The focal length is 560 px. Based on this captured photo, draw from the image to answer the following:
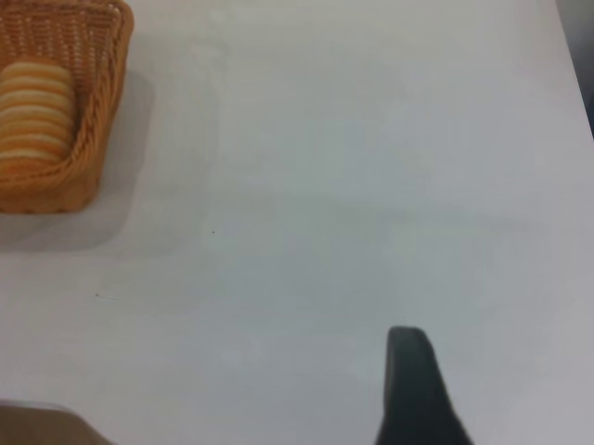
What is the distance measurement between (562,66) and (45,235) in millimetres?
542

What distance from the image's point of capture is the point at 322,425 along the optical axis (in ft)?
1.333

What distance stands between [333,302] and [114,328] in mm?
171

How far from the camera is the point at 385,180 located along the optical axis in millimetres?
519

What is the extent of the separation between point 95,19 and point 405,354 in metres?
0.472

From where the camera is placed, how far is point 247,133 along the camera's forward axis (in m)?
0.536

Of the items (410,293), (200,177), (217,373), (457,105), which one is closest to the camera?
(217,373)

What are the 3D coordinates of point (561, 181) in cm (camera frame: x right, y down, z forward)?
(25.1, -4.3, 53.1)

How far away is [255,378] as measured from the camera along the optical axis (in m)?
0.420

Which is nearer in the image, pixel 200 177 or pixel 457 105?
pixel 200 177

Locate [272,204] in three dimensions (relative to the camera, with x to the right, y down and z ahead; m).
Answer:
(-0.017, -0.020, 0.498)

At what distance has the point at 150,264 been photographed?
461 millimetres

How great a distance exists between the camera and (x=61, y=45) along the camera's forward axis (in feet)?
1.679

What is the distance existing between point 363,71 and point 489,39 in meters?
0.153

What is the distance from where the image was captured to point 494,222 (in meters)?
0.503

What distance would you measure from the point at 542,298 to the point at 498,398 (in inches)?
3.79

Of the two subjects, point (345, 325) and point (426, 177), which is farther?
point (426, 177)

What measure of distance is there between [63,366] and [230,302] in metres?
0.129

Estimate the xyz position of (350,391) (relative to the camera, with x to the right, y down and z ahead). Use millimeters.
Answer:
(43, 122, 419)

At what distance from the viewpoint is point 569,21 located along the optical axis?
2.286 feet

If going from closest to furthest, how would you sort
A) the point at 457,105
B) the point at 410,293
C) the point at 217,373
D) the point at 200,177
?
the point at 217,373 < the point at 410,293 < the point at 200,177 < the point at 457,105

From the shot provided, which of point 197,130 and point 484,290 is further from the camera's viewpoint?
point 197,130

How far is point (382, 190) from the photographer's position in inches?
20.21
